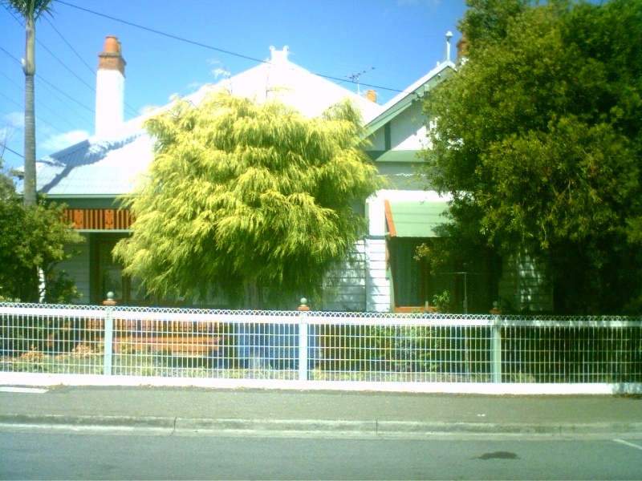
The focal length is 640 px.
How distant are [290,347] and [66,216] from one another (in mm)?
6468

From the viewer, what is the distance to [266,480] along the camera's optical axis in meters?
5.57

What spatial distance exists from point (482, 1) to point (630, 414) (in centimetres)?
639

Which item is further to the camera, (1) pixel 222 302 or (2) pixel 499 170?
(1) pixel 222 302

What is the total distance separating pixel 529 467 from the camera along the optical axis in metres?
6.17

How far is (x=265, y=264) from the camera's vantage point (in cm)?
1030

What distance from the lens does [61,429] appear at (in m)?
7.39

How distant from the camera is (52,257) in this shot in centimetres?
1200

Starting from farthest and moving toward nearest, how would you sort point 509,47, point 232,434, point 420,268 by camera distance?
point 420,268 → point 509,47 → point 232,434

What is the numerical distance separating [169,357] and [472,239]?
5287 millimetres

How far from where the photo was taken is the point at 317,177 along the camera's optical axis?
33.7 feet

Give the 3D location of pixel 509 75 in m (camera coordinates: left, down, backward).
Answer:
(-2.52, -2.21, -8.60)

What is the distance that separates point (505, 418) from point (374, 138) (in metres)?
7.08

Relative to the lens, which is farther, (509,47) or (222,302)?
(222,302)

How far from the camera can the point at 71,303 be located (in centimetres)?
1345

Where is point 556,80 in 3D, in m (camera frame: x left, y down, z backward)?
(-3.04, -2.07, -8.30)

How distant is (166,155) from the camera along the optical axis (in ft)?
34.6

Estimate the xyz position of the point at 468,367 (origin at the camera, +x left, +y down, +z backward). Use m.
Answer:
(-2.11, 1.82, -9.20)

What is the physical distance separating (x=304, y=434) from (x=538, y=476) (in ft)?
8.67

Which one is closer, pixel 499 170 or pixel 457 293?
pixel 499 170

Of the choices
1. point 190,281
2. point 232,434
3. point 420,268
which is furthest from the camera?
point 420,268

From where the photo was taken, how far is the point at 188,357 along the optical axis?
927 cm

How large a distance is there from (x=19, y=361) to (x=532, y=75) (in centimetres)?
823
